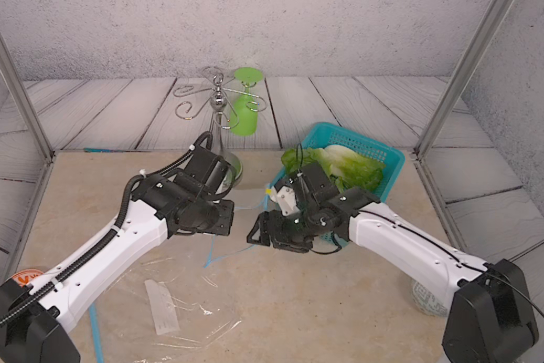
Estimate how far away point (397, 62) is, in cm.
104.8
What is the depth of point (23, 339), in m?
0.470
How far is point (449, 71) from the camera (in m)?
1.063
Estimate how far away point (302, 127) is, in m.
1.220
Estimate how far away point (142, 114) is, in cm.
117.6
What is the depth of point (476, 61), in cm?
100.3
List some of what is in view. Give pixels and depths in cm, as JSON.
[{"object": "green plastic cup", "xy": [243, 113], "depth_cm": 108.3}]
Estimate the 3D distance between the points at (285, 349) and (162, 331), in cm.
26.7
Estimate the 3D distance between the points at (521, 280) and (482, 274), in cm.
4.4
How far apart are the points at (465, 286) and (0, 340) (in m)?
0.548
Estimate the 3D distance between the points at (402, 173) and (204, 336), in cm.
66.1
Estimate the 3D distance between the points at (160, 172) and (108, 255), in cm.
17.8
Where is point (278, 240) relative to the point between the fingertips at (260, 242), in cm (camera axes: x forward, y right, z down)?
-10.6, 2.2, -2.0
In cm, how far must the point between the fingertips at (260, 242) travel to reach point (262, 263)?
14.9
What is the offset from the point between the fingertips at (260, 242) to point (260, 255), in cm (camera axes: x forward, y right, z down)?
15.0, 1.9, 5.5
